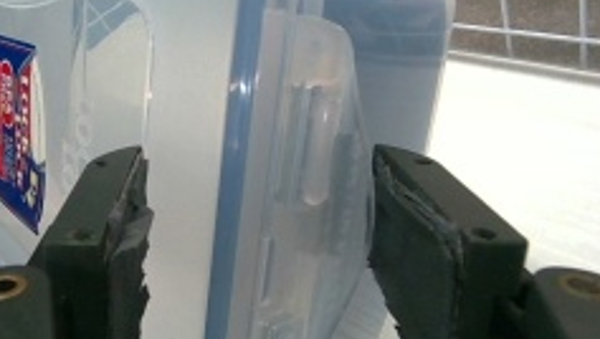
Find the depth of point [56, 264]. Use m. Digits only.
0.063
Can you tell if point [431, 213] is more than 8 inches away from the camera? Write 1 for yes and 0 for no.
0
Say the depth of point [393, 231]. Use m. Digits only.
0.094
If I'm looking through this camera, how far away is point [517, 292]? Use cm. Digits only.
7.6
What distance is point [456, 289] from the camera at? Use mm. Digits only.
76
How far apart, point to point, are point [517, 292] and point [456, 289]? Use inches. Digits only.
0.3
